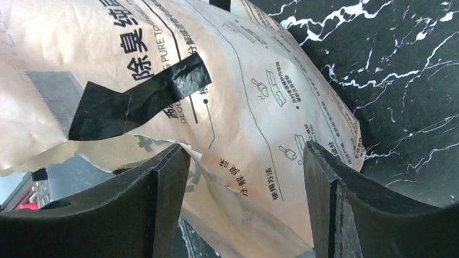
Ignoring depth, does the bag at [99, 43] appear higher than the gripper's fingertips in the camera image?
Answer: Yes.
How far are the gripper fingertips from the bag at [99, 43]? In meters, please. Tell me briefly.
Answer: Measured at the fingertips, my distance to the bag at [99, 43] is 0.079 meters.
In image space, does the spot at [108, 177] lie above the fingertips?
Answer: No.
